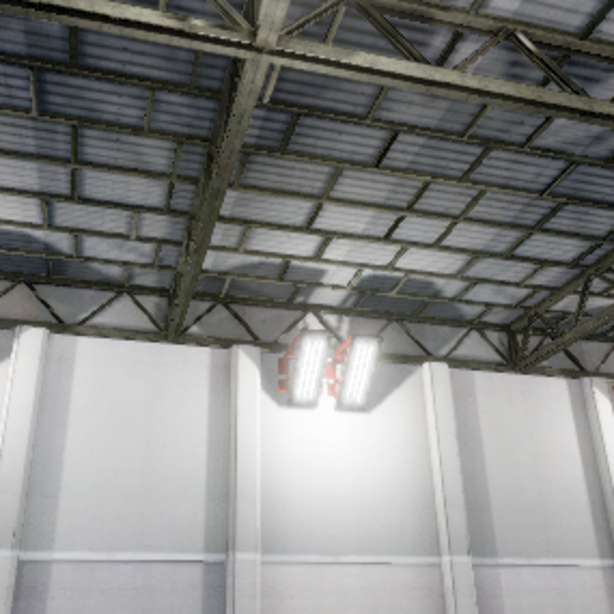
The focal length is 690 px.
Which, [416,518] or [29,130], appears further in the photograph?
[416,518]

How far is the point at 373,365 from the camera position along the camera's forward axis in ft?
44.1

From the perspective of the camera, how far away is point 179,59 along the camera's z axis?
8326mm

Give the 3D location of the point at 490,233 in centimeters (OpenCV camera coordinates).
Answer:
(317, -125, 1221)

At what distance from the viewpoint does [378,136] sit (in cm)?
976

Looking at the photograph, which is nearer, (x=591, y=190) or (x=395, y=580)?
(x=591, y=190)

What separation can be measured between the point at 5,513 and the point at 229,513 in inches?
146

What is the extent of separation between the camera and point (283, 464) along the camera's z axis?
12.9 m

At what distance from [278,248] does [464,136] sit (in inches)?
160

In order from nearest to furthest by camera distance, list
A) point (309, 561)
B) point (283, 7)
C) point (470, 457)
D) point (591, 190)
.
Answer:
point (283, 7), point (591, 190), point (309, 561), point (470, 457)

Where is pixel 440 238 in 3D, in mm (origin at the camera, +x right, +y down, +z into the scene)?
(2306, -1179, 12162)

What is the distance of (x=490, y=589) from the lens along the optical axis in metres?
13.0

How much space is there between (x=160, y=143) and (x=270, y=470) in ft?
20.8

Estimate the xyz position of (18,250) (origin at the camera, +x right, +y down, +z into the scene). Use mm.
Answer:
(-5161, -978, 12132)

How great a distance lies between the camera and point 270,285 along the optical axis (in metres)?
13.7

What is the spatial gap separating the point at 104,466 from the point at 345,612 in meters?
4.99

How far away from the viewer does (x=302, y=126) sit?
9.49 metres

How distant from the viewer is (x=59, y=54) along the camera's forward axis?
26.9 ft

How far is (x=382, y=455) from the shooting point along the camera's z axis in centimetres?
1356

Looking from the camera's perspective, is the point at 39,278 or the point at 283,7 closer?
the point at 283,7

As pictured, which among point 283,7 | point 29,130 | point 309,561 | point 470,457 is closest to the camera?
point 283,7

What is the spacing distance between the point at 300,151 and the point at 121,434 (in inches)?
236

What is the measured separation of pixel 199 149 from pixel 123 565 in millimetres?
6916
